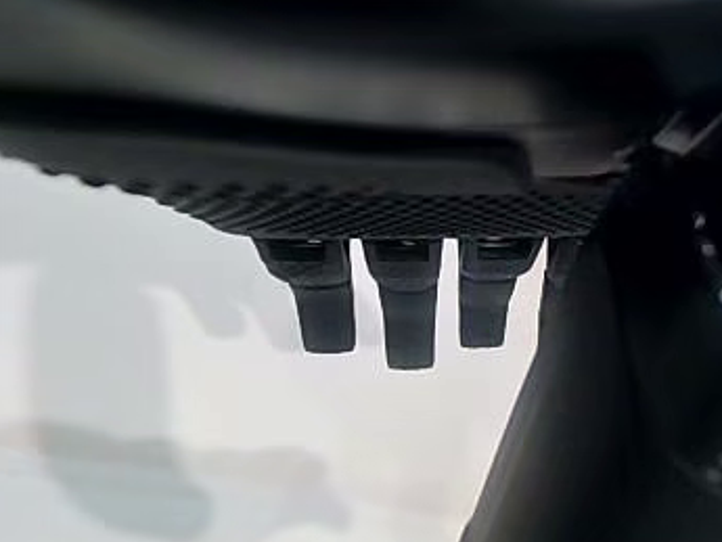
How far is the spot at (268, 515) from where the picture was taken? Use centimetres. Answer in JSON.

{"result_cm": 23.8}

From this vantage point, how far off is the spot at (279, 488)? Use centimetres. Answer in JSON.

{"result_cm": 24.1}

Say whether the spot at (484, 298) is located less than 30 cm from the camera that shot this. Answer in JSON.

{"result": true}

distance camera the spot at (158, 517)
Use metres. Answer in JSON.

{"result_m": 0.225}

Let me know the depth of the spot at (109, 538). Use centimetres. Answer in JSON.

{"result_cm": 21.9}

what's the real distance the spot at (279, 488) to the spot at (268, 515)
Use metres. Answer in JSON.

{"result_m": 0.010}

